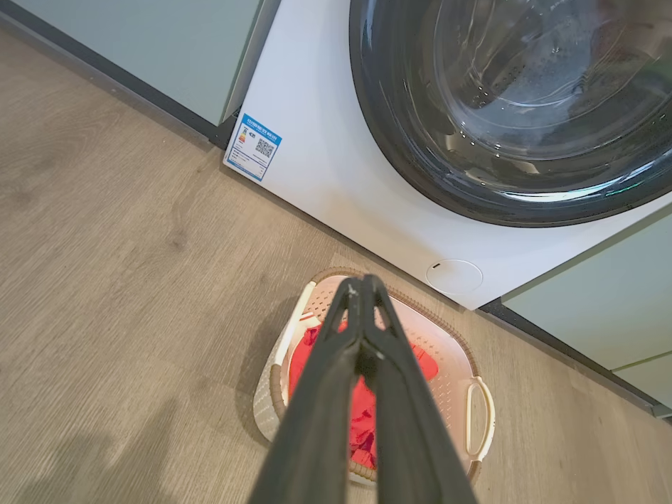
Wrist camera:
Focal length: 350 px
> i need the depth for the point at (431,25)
398 mm
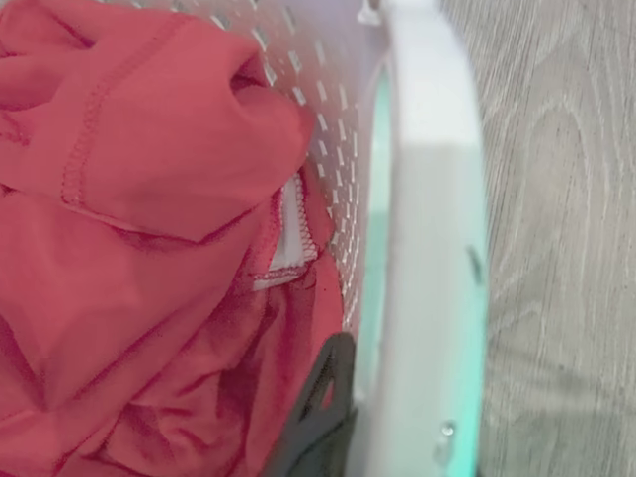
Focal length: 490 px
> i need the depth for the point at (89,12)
139 mm
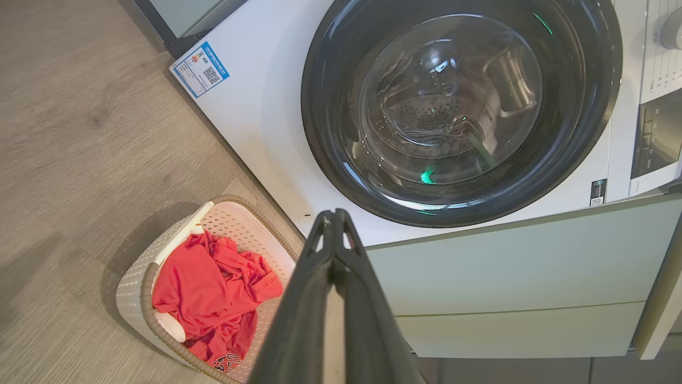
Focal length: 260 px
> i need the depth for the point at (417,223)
564 mm
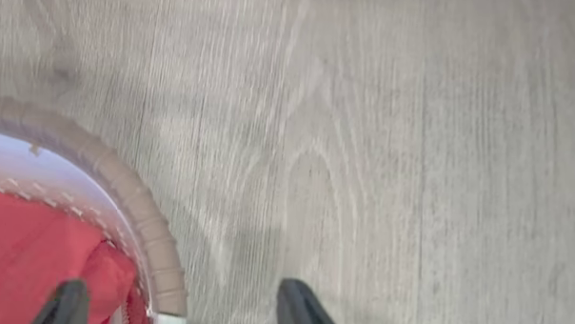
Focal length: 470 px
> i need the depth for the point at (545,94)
361 mm
